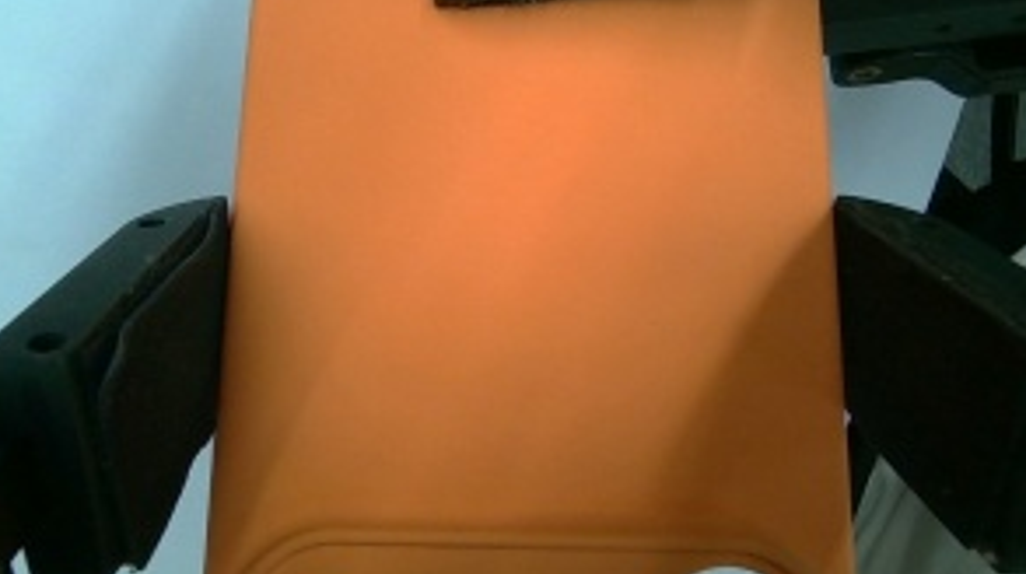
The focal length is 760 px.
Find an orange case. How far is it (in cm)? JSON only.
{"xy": [527, 432], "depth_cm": 8.3}
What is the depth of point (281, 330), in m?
0.09
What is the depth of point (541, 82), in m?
0.09
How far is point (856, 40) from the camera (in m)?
0.12
